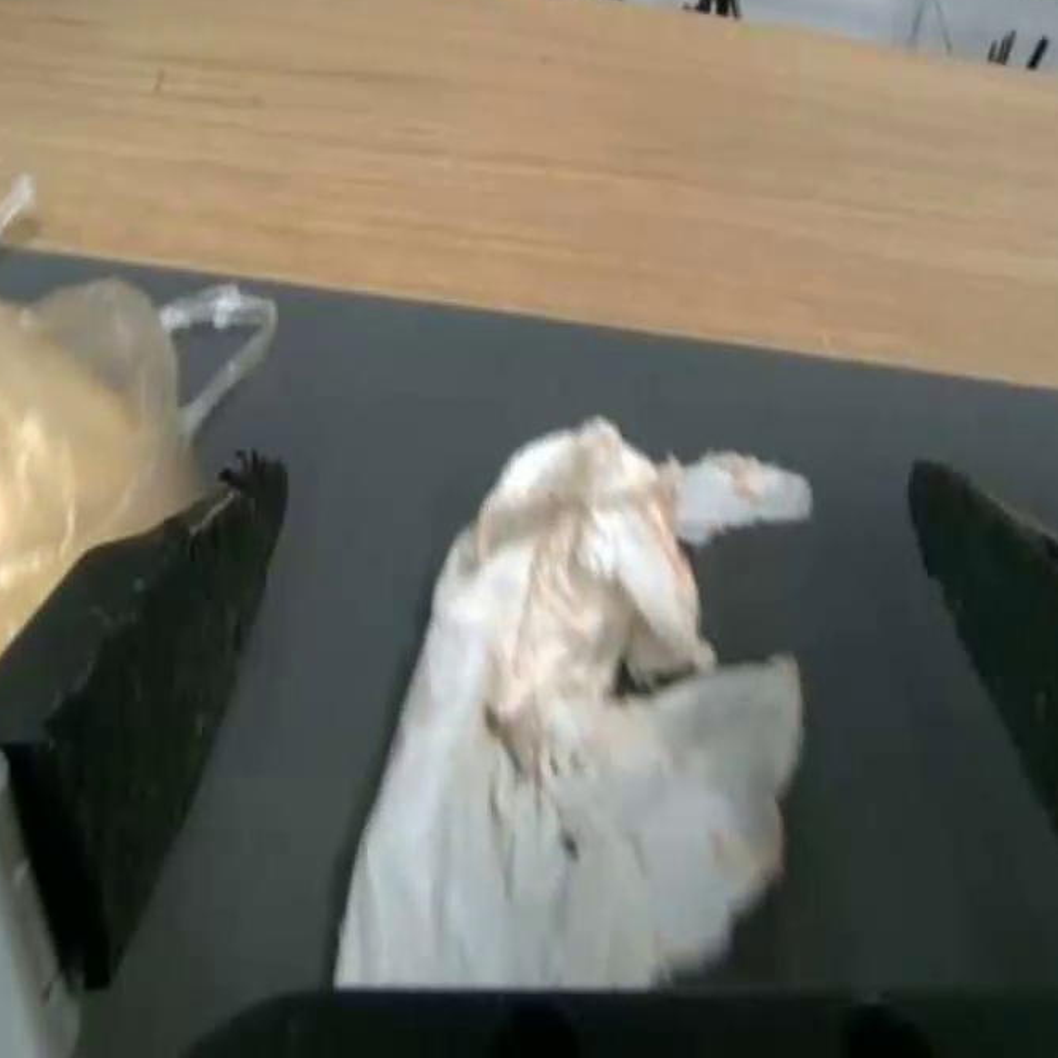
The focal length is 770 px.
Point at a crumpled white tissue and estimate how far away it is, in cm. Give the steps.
Position in the image: (594, 724)
Edges: (409, 690), (796, 767)
Size in pixels = √((796 - 409)² + (767 - 690)²) = 395 px
True size ≈ 7.4 cm
Distance from the camera = focal length × true size / size in pixels = 770 × 7.4 / 395 = 14.4 cm
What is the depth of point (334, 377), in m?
0.20
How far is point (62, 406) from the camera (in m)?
0.13
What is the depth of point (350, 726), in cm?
14.9
